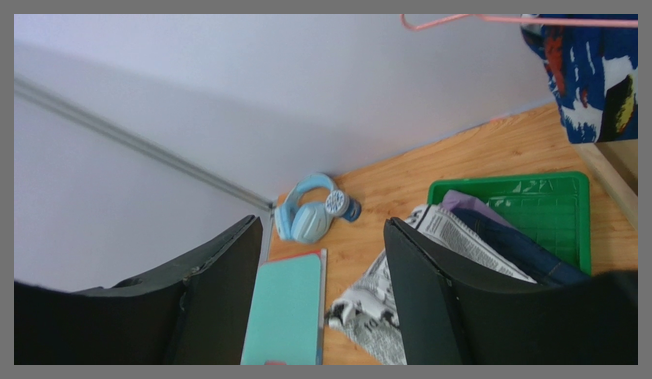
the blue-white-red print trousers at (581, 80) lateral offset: 25.5 centimeters right.
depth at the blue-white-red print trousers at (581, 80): 30.5 centimeters.
